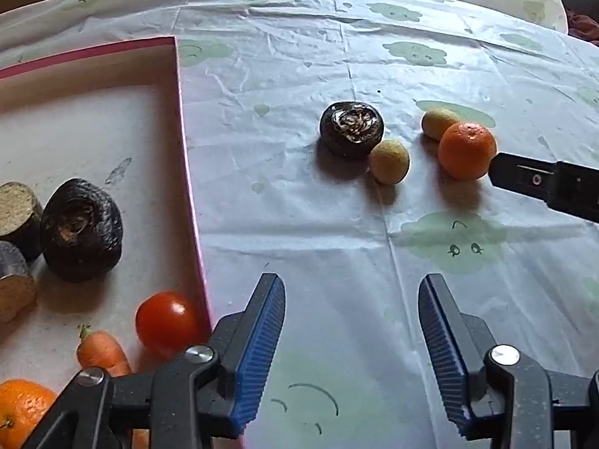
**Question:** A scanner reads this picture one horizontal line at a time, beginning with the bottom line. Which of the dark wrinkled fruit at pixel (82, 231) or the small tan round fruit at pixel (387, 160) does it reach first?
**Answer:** the dark wrinkled fruit

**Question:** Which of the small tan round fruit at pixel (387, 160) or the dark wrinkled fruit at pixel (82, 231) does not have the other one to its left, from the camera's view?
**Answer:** the dark wrinkled fruit

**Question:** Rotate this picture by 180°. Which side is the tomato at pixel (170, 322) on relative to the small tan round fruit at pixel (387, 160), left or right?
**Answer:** right

